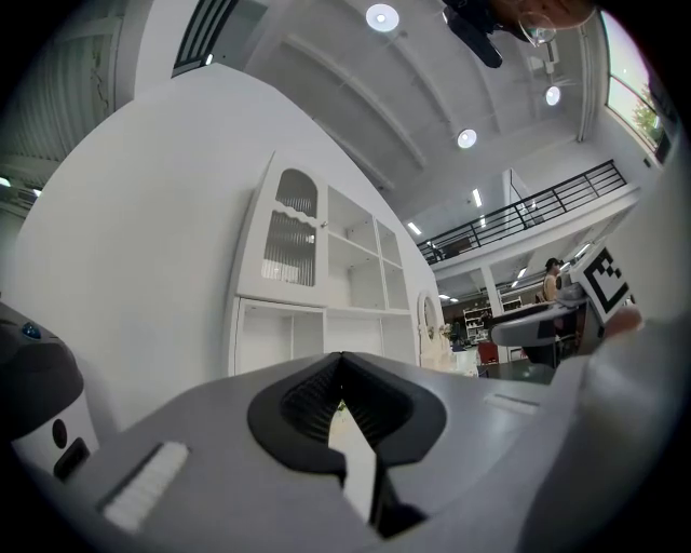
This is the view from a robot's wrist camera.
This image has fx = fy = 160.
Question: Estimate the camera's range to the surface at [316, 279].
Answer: Depth: 0.548 metres.

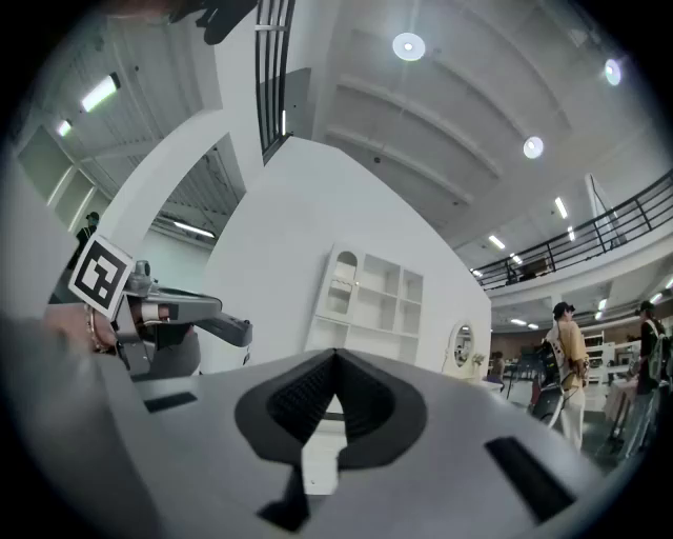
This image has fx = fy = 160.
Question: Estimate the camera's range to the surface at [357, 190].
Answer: Depth: 1.967 metres.

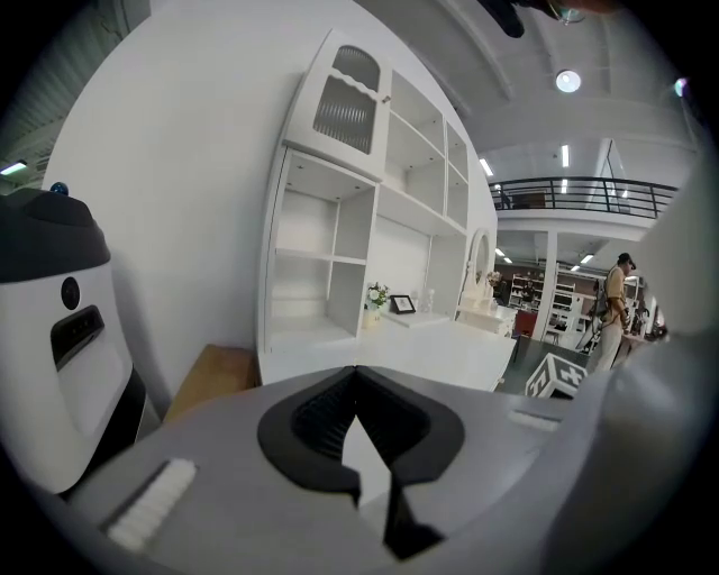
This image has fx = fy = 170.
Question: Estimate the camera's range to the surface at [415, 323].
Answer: Depth: 0.740 metres.

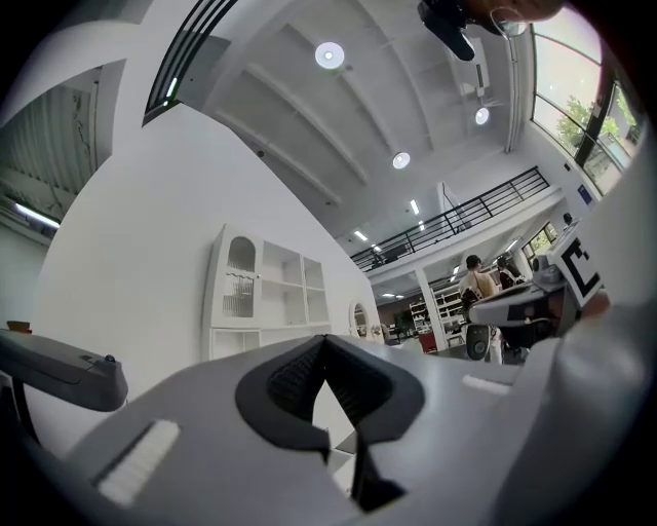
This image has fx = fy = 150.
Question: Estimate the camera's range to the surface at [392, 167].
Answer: Depth: 5.028 metres.

